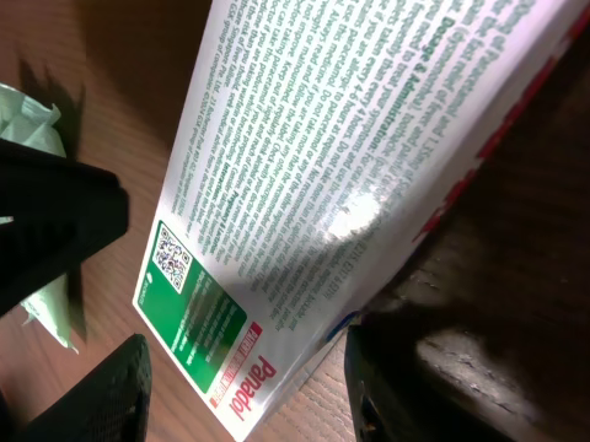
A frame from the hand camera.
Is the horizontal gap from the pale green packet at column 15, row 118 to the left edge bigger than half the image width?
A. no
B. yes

A

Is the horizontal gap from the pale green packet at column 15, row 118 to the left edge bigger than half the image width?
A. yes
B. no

B

